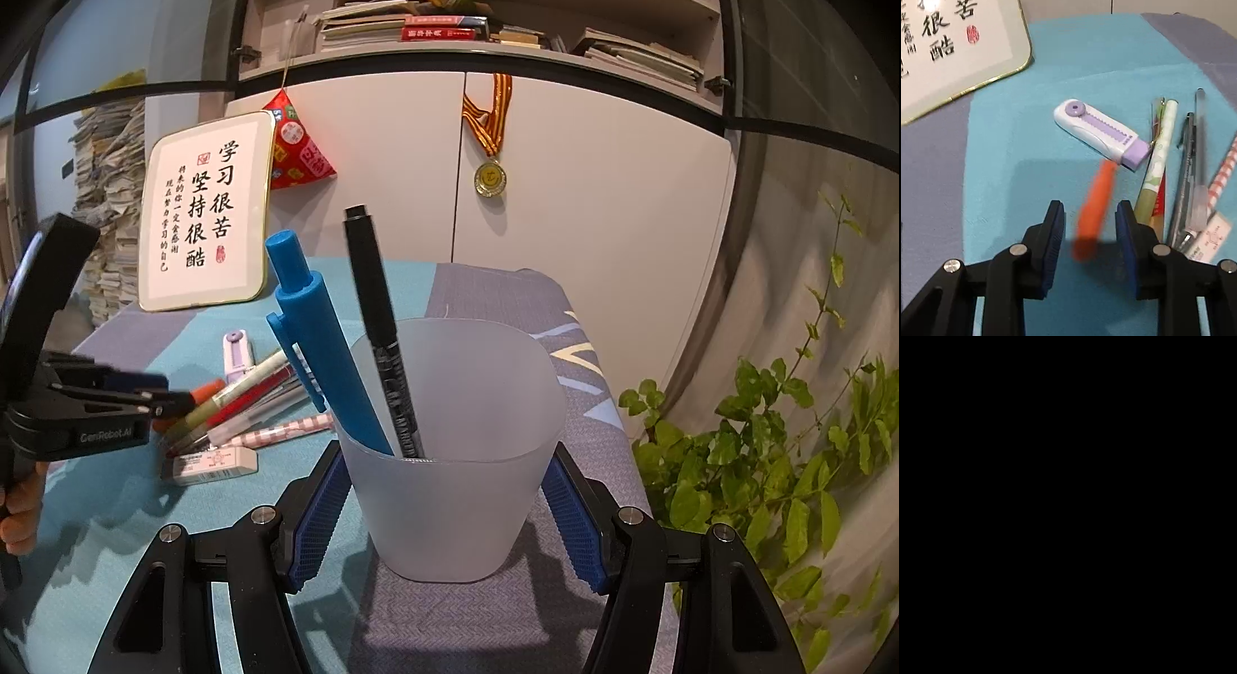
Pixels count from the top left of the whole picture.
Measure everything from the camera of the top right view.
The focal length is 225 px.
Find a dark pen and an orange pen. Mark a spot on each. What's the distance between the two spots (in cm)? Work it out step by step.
Dark pen: at (1187, 176), depth ≈ 14.5 cm
Orange pen: at (1099, 191), depth ≈ 13.7 cm
Gap across the image ≈ 6.1 cm
Depth gap = 14.5 − 13.7 = 0.8 cm
Straight-line distance = √(gap across the image² + depth gap²) = √(6.1² + 0.8²) = 6.2 cm
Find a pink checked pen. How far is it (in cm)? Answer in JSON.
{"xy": [1229, 165], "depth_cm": 14.5}
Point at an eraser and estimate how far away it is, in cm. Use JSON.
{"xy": [1212, 238], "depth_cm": 11.1}
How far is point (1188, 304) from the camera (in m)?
0.050
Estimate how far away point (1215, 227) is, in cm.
11.5
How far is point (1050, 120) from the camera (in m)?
0.179
